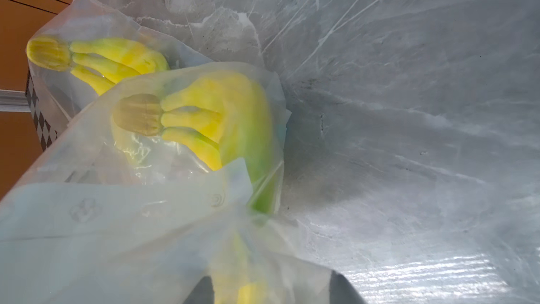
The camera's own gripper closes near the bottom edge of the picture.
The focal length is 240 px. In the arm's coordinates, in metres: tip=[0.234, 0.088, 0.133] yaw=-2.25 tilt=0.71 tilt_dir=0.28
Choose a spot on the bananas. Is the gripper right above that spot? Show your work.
Bananas: pixel (219, 120)
Going straight down, the gripper lands at: (362, 208)
Error right in the picture ≈ -0.079 m
Error up in the picture ≈ 0.064 m
Picture right, in the arm's axes = (cos(yaw), sin(yaw)) = (cos(-2.25), sin(-2.25)) = (-0.628, -0.778)
Picture up, in the arm's axes = (-sin(yaw), cos(yaw)) = (0.778, -0.628)
Move = error right × picture right + error up × picture up = -0.079 × (-0.628, -0.778) + 0.064 × (0.778, -0.628) = (0.099, 0.021) m
New position = tip + move = (0.234, 0.088) + (0.099, 0.021) = (0.333, 0.109) m
Length of the move = √(0.099² + 0.021²) = 0.101 m
Lined up (within 0.02 m)? 0.101 ≥ 0.02, so no
